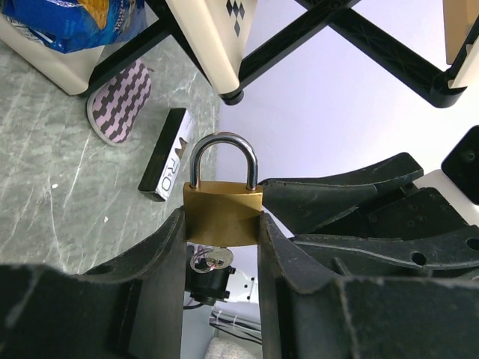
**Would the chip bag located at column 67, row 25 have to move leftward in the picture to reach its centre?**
No

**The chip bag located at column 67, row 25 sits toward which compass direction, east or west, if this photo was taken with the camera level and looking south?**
East

